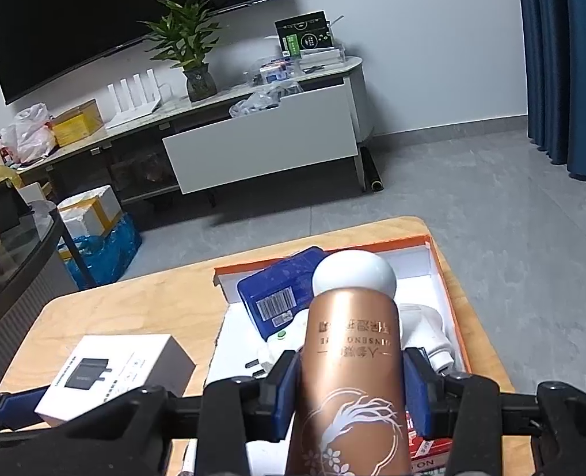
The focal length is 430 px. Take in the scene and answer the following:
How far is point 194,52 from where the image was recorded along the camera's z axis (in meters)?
1.394

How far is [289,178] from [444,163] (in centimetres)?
62.4

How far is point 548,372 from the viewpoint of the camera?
0.679 meters

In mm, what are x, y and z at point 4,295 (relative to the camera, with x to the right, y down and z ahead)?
(-461, 83, 563)

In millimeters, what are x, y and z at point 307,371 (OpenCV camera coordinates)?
(4, 39, 122)

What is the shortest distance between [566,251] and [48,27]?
211.2cm

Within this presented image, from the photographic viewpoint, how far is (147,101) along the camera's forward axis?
1.662m

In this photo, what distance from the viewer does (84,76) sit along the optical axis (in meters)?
1.657

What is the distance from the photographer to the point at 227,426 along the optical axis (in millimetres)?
75

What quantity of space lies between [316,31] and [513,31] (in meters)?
0.805

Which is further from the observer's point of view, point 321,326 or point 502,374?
point 502,374

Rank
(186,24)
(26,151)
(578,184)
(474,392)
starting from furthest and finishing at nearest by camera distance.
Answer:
(26,151) → (186,24) → (578,184) → (474,392)

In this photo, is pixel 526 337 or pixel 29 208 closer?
pixel 526 337

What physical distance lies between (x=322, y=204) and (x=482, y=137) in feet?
2.623

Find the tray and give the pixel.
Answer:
[437, 302]

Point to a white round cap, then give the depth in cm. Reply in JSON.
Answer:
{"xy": [354, 272], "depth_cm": 14.1}

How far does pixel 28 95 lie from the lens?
1710 mm

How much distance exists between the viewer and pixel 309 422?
109 mm

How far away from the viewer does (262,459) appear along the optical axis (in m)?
0.285
